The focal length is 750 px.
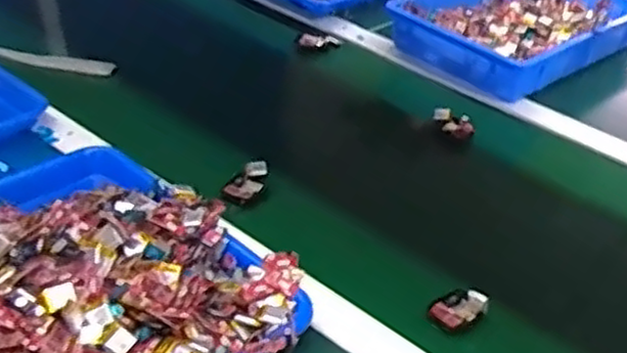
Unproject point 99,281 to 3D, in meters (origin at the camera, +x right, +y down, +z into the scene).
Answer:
(-0.154, 0.078, 0.582)

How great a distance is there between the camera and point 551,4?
1165mm

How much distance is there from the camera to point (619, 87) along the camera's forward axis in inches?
40.56

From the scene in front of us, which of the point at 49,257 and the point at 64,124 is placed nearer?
the point at 49,257

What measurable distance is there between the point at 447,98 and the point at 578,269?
47.0cm

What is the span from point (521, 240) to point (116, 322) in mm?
422

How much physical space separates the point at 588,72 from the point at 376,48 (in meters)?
0.30

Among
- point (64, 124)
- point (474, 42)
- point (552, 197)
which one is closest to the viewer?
point (552, 197)

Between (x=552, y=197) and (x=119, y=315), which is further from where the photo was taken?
(x=552, y=197)

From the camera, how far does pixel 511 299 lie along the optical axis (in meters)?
0.79

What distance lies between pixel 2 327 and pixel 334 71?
660mm

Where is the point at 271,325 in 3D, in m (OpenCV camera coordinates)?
(-0.031, 0.116, 0.587)

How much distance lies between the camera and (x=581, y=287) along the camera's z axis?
0.78m

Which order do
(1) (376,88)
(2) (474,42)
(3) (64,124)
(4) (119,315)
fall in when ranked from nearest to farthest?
(4) (119,315) → (3) (64,124) → (2) (474,42) → (1) (376,88)

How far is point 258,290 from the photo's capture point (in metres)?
0.61

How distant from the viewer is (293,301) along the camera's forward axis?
60.5 centimetres

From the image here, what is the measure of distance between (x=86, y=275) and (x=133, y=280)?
33mm

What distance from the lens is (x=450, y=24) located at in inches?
41.38

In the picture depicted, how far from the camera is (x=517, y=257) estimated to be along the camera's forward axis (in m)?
0.78

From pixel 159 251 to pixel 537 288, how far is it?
0.41 meters

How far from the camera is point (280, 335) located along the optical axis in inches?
22.83

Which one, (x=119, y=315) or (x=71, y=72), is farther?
(x=71, y=72)

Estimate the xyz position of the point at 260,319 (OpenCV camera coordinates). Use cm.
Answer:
(-3.9, 11.2, 59.3)
